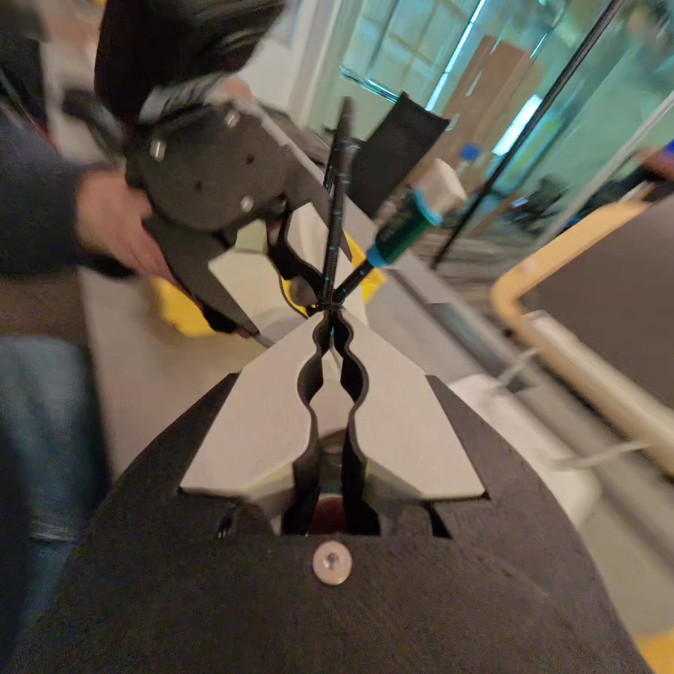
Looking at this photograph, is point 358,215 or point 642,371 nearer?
point 642,371

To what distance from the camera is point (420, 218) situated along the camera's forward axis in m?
0.117

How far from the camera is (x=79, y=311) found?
1157 millimetres

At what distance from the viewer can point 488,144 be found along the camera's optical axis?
3.459 m

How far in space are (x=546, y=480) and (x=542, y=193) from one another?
19.167ft

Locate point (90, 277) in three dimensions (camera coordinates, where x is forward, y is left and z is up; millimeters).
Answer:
(391, 309, 74)

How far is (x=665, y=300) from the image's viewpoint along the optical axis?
0.379 metres

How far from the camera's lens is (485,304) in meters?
2.778

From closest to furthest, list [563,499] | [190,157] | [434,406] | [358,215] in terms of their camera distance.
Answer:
[434,406] → [190,157] → [563,499] → [358,215]

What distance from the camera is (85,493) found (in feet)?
0.882

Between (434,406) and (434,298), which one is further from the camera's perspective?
(434,298)

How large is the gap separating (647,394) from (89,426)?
572 millimetres

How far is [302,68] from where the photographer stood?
4527 millimetres

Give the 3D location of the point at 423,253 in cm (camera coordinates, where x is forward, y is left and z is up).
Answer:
(309.0, -83.6, 80.3)

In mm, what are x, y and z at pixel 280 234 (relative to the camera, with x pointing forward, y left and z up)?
(175, 31, 56)

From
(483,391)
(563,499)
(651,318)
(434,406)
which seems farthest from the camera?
(483,391)

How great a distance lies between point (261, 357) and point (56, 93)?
1068mm

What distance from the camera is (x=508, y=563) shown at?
2.08 inches

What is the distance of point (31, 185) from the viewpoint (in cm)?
18.4

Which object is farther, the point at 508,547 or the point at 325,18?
the point at 325,18

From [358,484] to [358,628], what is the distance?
0.101 ft

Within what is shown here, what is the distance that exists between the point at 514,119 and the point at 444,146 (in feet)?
2.252

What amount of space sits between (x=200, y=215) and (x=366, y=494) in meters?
0.138
